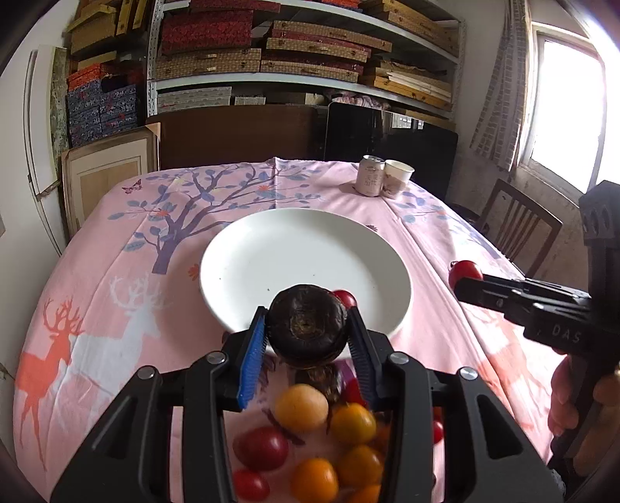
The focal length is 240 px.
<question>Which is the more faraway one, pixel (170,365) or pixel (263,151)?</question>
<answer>pixel (263,151)</answer>
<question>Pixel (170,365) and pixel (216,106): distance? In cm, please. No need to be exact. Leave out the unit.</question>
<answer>119</answer>
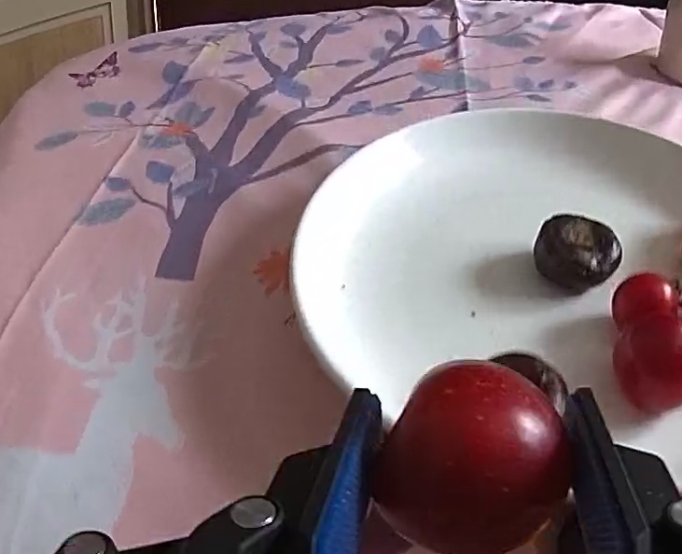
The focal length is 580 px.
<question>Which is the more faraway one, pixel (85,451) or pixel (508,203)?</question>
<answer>pixel (508,203)</answer>
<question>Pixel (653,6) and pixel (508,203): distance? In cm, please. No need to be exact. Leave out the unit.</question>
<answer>106</answer>
